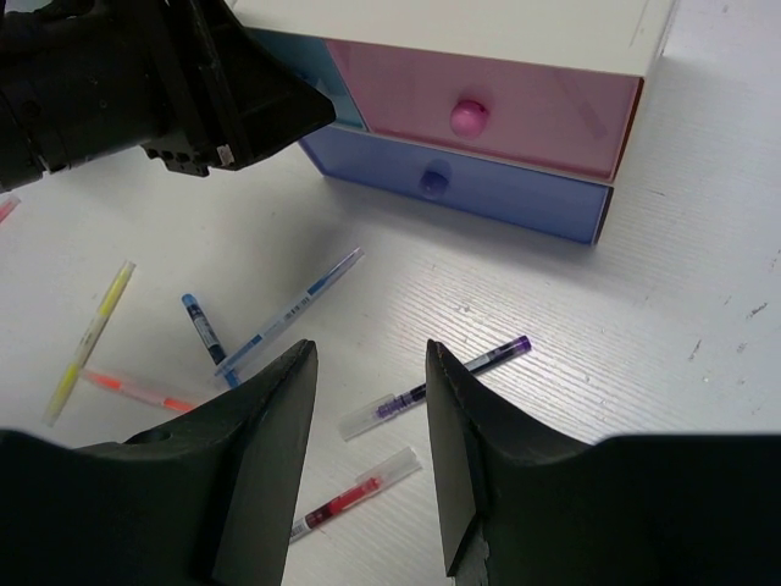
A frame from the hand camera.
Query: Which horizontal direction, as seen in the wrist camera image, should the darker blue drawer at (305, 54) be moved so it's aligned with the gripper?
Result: Right
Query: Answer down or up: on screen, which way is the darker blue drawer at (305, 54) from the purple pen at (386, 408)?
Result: Up
